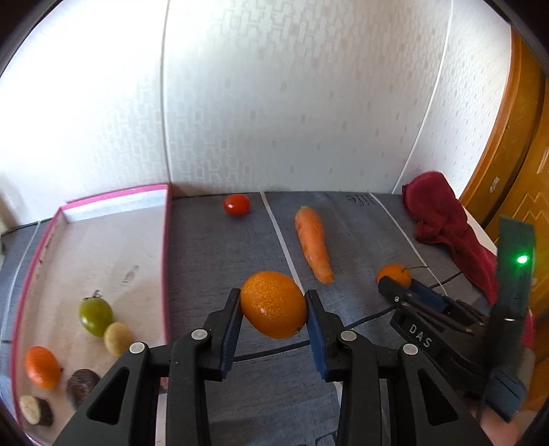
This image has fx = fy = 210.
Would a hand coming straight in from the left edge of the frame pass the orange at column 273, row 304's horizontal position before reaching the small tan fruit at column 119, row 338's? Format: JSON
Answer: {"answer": "no"}
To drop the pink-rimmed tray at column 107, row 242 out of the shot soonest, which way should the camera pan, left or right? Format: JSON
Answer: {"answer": "right"}
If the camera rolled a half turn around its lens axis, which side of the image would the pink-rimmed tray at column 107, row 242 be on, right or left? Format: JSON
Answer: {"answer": "right"}
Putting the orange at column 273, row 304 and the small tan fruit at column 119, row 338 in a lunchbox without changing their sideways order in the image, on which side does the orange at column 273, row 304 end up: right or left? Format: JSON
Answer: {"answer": "right"}
